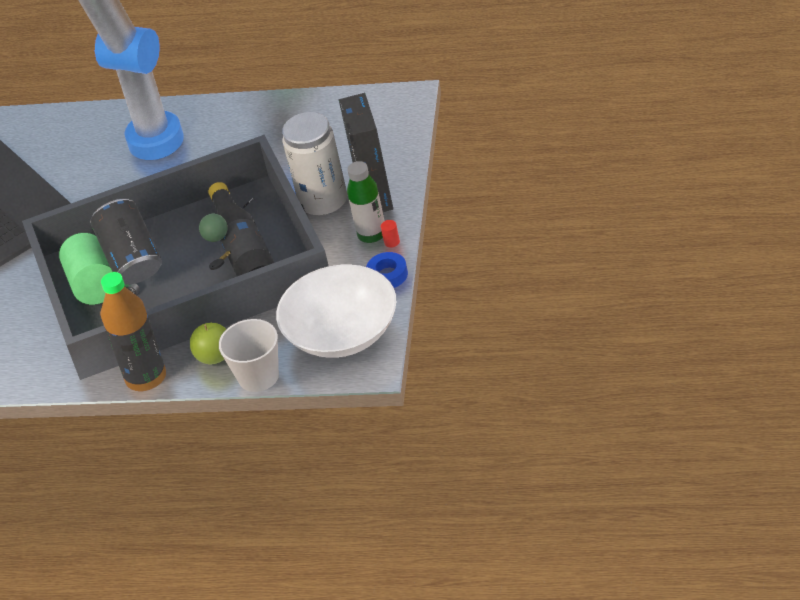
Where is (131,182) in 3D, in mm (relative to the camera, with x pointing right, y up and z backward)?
(-418, 183, -3181)

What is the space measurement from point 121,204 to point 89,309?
0.579 ft

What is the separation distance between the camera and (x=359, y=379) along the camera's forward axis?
2.914 metres

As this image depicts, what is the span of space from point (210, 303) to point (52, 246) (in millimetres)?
345

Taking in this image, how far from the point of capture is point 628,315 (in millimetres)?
3783

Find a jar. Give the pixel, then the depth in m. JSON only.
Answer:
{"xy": [314, 163], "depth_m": 3.091}

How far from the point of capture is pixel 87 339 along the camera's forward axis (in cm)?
295.3

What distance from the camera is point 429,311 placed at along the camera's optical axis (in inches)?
152.32

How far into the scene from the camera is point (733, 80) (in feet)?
13.803

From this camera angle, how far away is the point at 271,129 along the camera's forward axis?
10.957ft

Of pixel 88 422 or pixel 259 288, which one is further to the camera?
pixel 88 422

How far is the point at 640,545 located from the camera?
3.406 m

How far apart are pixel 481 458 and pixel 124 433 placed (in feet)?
2.214

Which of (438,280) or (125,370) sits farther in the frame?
(438,280)

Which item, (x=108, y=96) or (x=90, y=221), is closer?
(x=90, y=221)

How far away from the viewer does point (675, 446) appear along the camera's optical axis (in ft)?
11.630

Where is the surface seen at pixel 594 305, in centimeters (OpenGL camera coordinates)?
(36.3, -1.0, -381.4)

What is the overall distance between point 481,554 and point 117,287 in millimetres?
919
